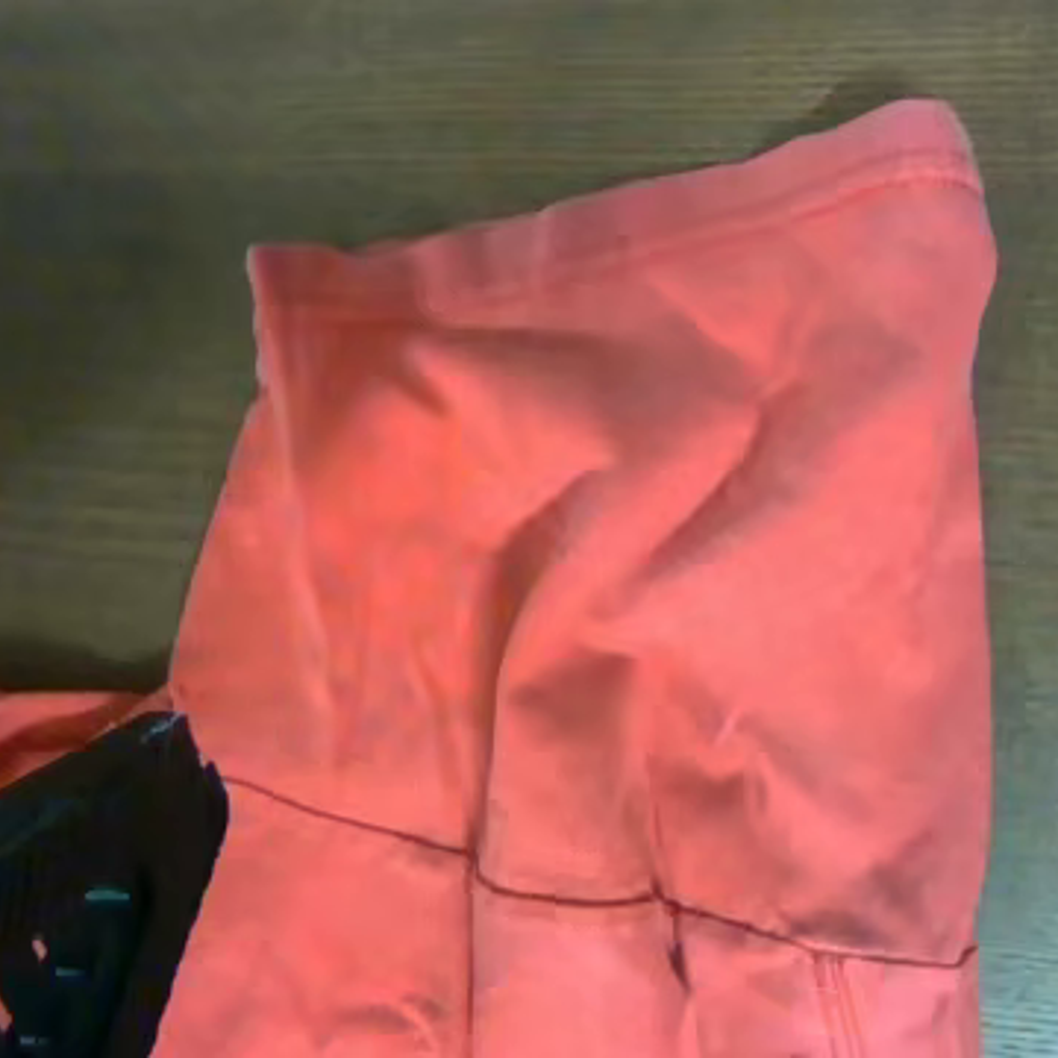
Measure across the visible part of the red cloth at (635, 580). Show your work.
Real size ≈ 19.0 cm
Endpoints: (194, 578), (979, 582)
Apparent size = √((979 - 194)² + (582 - 578)²) = 785 px
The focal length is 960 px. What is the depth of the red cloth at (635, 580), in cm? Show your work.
Depth = focal length · real size / apparent size = 960 · 19.0 / 785 = 23.2 cm
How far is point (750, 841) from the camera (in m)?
0.206
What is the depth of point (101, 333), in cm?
25.6
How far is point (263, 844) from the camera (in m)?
0.240
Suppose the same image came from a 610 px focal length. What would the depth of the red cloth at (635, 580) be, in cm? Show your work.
Depth = focal length · real size / apparent size = 610 · 19.0 / 785 = 14.8 cm
